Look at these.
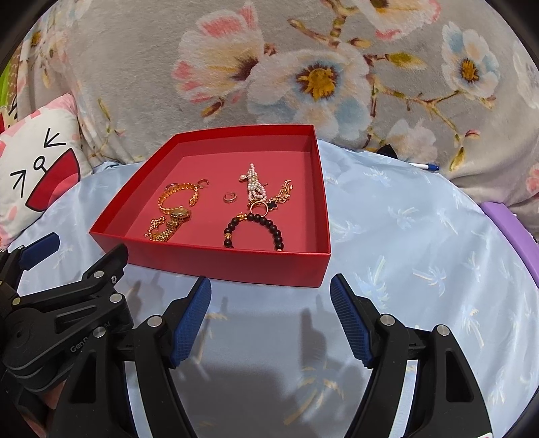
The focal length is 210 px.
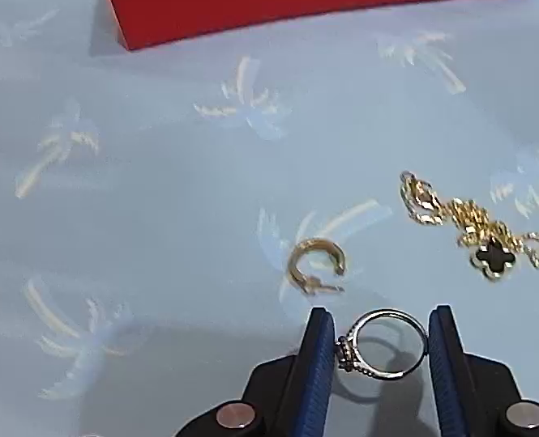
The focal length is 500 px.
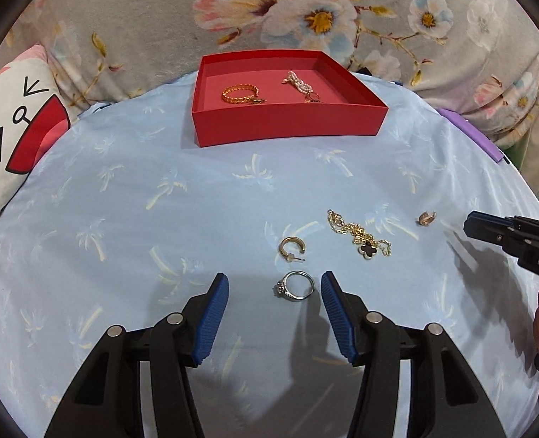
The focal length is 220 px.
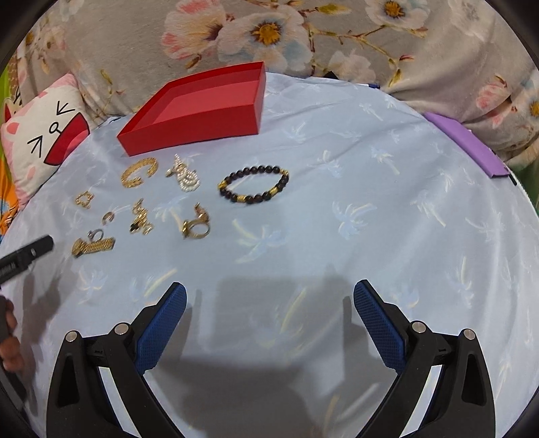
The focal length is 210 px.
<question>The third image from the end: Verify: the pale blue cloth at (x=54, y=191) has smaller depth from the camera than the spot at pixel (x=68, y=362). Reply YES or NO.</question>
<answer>NO</answer>
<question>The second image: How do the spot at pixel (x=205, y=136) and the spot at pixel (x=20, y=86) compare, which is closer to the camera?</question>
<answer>the spot at pixel (x=205, y=136)</answer>
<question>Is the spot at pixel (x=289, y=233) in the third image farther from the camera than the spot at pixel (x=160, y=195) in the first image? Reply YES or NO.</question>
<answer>NO</answer>
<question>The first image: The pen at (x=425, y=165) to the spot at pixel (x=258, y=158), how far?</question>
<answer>approximately 34.5 cm</answer>
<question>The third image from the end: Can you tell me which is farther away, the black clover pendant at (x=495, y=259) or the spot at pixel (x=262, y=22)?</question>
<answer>the spot at pixel (x=262, y=22)</answer>
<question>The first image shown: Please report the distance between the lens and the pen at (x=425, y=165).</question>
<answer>approximately 33.3 cm</answer>
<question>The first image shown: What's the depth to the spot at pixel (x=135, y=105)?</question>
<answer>approximately 32.2 cm</answer>
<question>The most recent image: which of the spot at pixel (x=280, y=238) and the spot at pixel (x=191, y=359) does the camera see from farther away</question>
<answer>the spot at pixel (x=280, y=238)</answer>
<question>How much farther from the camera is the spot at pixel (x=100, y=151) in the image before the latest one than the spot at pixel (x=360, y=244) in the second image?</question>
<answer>7.2 cm</answer>
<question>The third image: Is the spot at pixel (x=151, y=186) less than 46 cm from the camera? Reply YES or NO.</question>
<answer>YES</answer>
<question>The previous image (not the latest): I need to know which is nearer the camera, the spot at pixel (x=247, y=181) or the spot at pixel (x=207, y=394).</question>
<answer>the spot at pixel (x=207, y=394)</answer>
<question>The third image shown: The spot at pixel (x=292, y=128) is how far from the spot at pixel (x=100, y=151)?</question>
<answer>approximately 27.2 cm</answer>
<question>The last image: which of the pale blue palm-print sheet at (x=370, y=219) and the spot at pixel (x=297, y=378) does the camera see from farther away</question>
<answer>the pale blue palm-print sheet at (x=370, y=219)</answer>
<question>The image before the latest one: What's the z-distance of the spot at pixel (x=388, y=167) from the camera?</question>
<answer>approximately 22.2 cm</answer>
